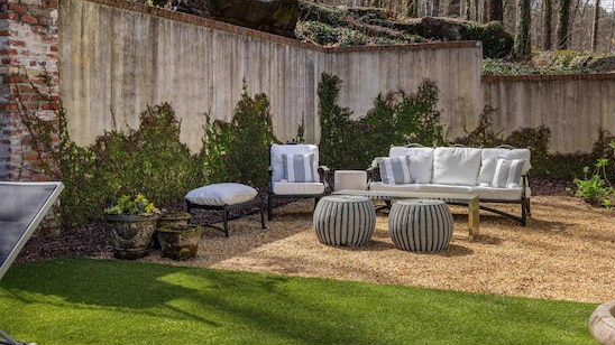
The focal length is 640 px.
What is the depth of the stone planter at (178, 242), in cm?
531.6
